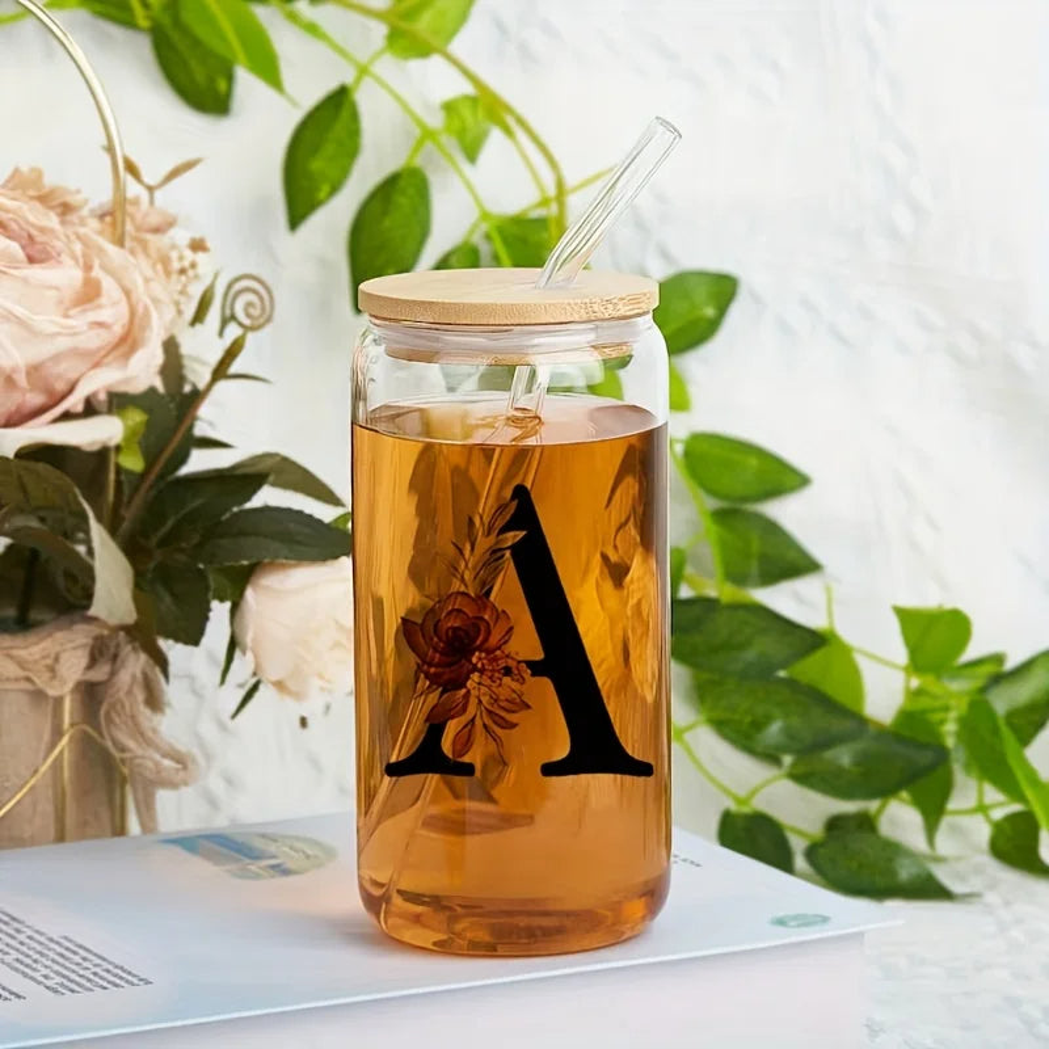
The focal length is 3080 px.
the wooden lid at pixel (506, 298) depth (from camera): 67cm
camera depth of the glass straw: 70cm
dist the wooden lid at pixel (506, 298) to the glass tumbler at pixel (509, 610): 7cm
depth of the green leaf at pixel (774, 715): 95cm
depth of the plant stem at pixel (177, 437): 82cm
